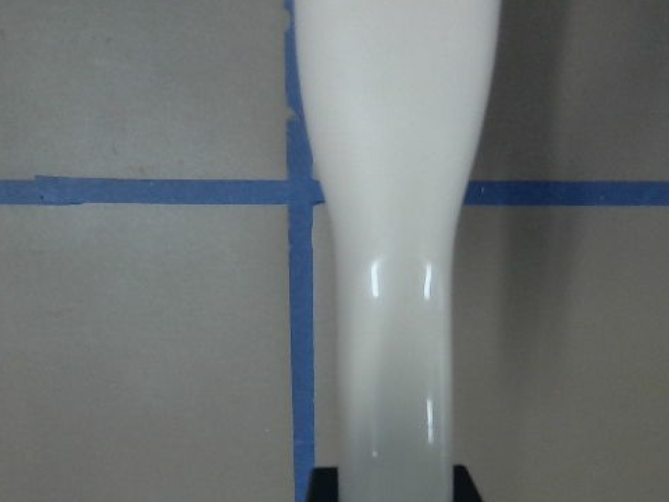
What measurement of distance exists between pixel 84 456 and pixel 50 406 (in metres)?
0.030

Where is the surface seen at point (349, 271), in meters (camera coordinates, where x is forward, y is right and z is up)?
(0.130, 0.003, -0.004)

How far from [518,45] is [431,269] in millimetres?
139

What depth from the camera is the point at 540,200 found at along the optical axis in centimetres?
25.4

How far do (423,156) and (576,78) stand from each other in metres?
0.140

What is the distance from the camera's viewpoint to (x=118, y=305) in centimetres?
27.1

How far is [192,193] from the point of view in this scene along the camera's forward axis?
253 millimetres

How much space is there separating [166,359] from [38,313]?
5.6 centimetres

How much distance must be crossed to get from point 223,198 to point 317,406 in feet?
0.341

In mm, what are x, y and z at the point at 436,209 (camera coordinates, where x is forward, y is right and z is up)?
(128, 20, 8)

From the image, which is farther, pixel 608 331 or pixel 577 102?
pixel 608 331

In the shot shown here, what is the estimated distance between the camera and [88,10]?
0.230m

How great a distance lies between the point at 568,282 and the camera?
10.49 inches

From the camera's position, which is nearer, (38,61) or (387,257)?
(387,257)

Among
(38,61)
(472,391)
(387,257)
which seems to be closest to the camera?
(387,257)

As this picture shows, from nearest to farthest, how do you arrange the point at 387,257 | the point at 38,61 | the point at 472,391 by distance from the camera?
the point at 387,257, the point at 38,61, the point at 472,391

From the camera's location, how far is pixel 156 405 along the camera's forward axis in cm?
28.9

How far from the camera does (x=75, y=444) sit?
29.7 cm

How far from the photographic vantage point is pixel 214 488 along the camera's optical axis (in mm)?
305

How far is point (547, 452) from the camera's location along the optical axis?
29.7 cm

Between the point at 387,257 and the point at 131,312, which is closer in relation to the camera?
the point at 387,257

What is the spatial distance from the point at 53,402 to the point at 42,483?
0.047m

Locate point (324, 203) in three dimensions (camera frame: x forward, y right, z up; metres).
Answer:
(0.254, -0.004, 0.019)
